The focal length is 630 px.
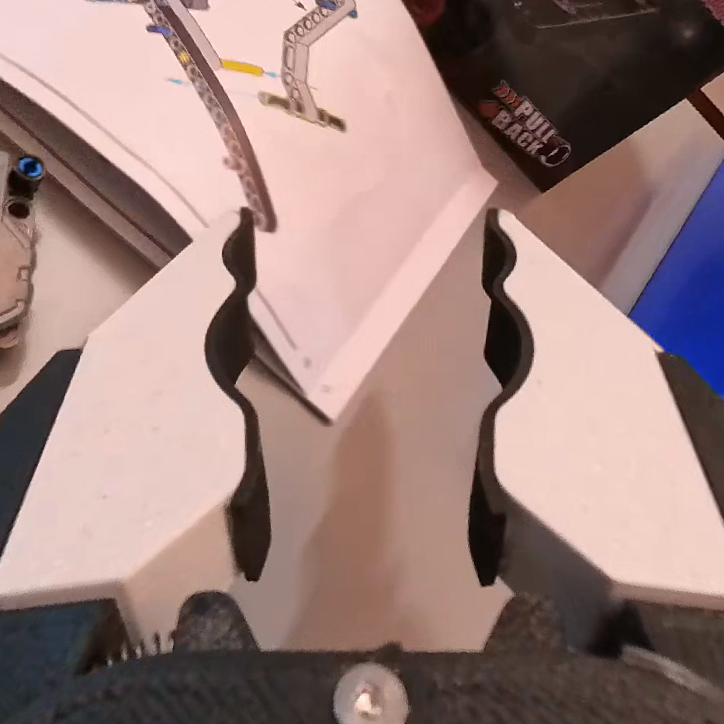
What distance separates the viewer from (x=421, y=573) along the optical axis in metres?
0.200

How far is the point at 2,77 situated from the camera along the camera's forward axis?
0.528ft

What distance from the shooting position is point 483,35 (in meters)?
0.226

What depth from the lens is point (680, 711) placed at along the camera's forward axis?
0.054m

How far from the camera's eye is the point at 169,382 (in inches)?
3.42

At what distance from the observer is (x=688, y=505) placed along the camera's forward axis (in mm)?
72

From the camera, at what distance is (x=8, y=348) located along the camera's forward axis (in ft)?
0.531

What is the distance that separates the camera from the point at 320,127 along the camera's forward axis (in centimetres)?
20.6
